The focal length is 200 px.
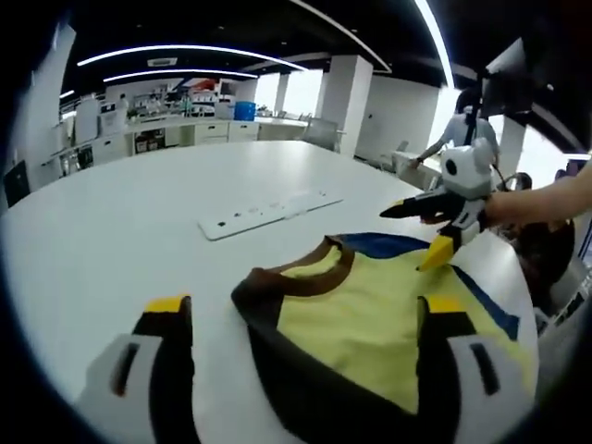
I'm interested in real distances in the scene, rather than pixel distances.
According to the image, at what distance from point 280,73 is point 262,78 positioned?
842 millimetres

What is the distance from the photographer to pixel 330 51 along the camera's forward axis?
329.9 cm

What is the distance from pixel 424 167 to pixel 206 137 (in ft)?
7.69

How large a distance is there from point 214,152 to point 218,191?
1.127ft

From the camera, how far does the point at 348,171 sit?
63.8 cm

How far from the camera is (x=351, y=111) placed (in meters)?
3.72

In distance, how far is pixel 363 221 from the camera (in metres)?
0.35

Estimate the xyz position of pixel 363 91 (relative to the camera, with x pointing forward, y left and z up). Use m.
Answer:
(3.639, -1.390, 2.865)

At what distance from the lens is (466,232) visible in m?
0.17

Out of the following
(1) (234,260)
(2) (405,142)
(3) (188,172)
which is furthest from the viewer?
(2) (405,142)

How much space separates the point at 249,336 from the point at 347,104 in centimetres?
434.0

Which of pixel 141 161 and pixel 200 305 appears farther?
pixel 141 161

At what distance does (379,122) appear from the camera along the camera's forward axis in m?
4.29

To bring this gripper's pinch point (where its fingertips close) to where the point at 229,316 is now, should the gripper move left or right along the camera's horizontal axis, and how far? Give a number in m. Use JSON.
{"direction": "left", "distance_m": 0.065}

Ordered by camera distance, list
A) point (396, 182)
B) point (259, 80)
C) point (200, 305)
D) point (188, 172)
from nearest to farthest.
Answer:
point (200, 305)
point (188, 172)
point (396, 182)
point (259, 80)

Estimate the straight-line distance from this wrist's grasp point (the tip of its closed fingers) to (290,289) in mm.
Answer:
66

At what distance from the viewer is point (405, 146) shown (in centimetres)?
274.3

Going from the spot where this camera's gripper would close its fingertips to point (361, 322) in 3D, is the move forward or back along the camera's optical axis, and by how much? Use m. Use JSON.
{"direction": "forward", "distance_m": 0.038}

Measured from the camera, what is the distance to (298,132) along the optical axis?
9.316 ft

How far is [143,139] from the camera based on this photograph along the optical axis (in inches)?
114.85

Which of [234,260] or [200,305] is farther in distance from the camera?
[234,260]

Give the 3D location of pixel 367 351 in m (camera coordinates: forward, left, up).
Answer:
(0.135, -0.057, -0.120)

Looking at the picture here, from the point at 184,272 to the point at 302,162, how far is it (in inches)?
20.79

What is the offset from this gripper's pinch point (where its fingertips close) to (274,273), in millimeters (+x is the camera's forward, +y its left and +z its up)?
(68, 27, -8)

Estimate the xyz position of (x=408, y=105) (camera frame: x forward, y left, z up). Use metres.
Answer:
(3.669, -2.552, 2.679)

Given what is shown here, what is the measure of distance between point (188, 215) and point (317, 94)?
559.3cm

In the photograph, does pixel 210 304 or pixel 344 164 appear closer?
pixel 210 304
